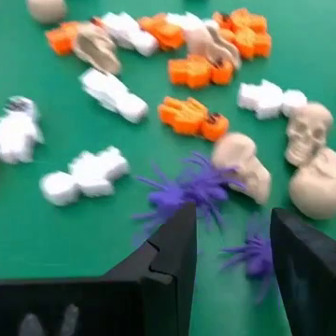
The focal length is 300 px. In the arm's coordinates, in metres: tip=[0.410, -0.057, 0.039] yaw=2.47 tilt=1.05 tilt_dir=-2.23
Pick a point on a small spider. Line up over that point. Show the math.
Small spider: pixel (252, 254)
Going straight down, the gripper lands at: (231, 248)
Offset right in the picture: about 0.009 m
Offset up in the picture: about -0.003 m
Picture right, in the arm's axes = (cos(yaw), sin(yaw)) = (cos(2.47), sin(2.47)) = (-0.783, 0.622)
Picture up, in the arm's axes = (-sin(yaw), cos(yaw)) = (-0.622, -0.783)
Move = offset right * picture right + offset up * picture up = 0.009 * (-0.783, 0.622) + (-0.003) * (-0.622, -0.783) = (-0.005, 0.008) m
Target = tip + move = (0.410, -0.057) + (-0.005, 0.008) = (0.405, -0.049) m
Distance to move = sqrt((-0.005)^2 + 0.008^2) = 0.009 m
Already lined up (within 0.02 m)? 0.009 < 0.02, so yes
